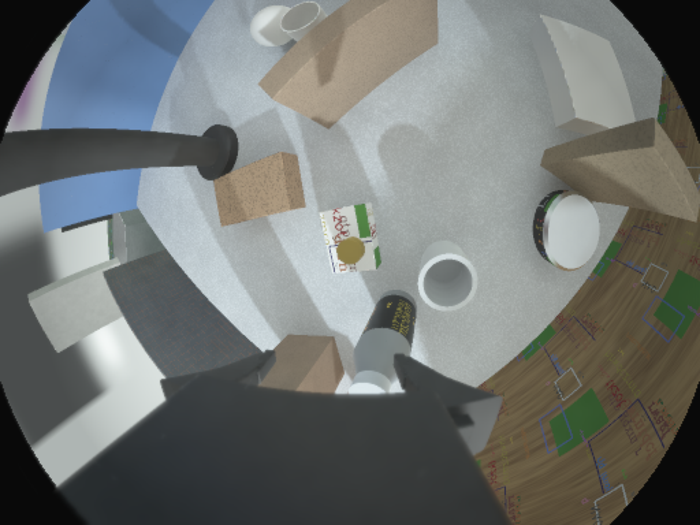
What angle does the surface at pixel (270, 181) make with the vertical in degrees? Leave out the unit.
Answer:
90
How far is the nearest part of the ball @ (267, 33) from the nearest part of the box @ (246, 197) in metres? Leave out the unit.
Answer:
0.168
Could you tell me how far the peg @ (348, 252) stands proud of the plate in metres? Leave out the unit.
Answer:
0.016
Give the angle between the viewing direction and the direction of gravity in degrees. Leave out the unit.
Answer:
25
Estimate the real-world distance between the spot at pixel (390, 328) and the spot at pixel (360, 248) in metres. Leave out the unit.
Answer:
0.082
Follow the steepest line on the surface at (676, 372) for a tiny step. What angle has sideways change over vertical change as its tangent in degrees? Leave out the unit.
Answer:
0
